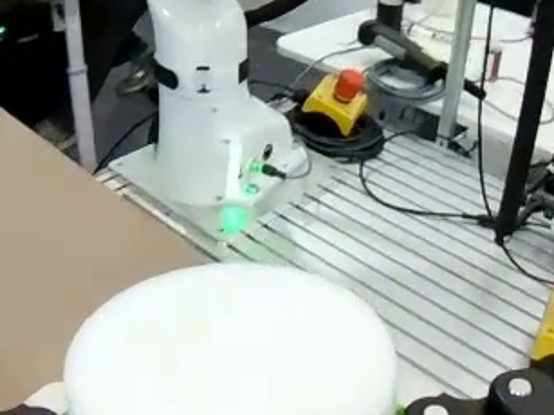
**Question:** The stopper at (230, 394) from point (46, 136), distance?
A. 129.1 cm B. 233.2 cm C. 71.5 cm
**Answer:** B. 233.2 cm

**Question:** Distance from point (349, 138) to point (9, 368)?
A. 64.6 cm B. 306.9 cm C. 140.8 cm
**Answer:** A. 64.6 cm

**Question:** point (401, 38) vs the stopper at (230, 394), which is further away
A. the stopper at (230, 394) B. point (401, 38)
**Answer:** B. point (401, 38)

**Question:** Could you estimate how much farther point (100, 76) is from the camera than point (441, 313)?
A. 343.6 cm B. 173.2 cm C. 87.3 cm D. 681.8 cm
**Answer:** B. 173.2 cm

**Question:** From this vantage point, how far off is point (9, 368)?
A. 74.1 cm B. 43.6 cm
**Answer:** B. 43.6 cm

**Question:** how far away is point (82, 300) from the camera in this shot
A. 268.5 cm B. 153.2 cm C. 49.9 cm D. 87.4 cm
**Answer:** C. 49.9 cm

**Question:** Q: distance between point (441, 313) and point (82, 300)?
A. 21.5 cm B. 38.8 cm
**Answer:** B. 38.8 cm

